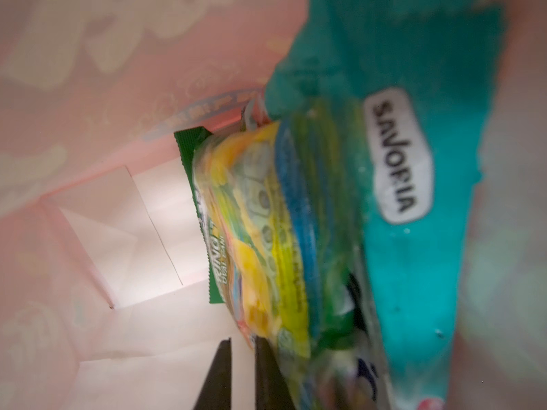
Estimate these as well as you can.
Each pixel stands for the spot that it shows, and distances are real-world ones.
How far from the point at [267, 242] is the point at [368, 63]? 5.5cm.
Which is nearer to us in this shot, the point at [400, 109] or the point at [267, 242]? The point at [400, 109].
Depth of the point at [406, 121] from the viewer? 5.9cm.
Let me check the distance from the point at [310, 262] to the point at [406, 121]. 4.6cm.
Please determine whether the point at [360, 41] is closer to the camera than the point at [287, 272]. Yes.
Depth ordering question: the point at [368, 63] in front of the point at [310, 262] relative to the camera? Yes.
